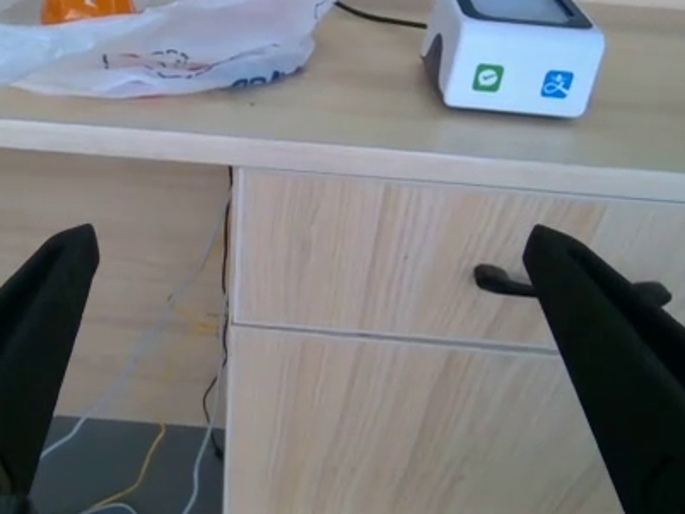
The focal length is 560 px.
[request] Next: the drawers at [475, 296] or the spot at pixel [547, 439], which is closer to the camera?
[reply] The drawers at [475, 296]
[request] Does the spot at pixel [81, 410] lie farther from the camera than the spot at pixel [193, 309]? Return a boolean.
[reply] True
[request] What's the camera depth reading for the spot at pixel [57, 265]?
[reply] About 4.1 inches
[request] depth of the spot at pixel [45, 9]
[reply] About 14.4 inches
[request] Is it more than 27 inches from the camera to the spot at pixel [526, 219]? Return a boolean.
[reply] False
[request] Kindly provide the distance between the drawers at [475, 296] and the spot at pixel [526, 219].
[reply] About 2.7 inches
[request] The spot at pixel [460, 181] is how far from the camera?
[reply] About 13.6 inches
[request] How far from the spot at pixel [460, 181] is the spot at pixel [45, 9]?
[reply] About 11.9 inches
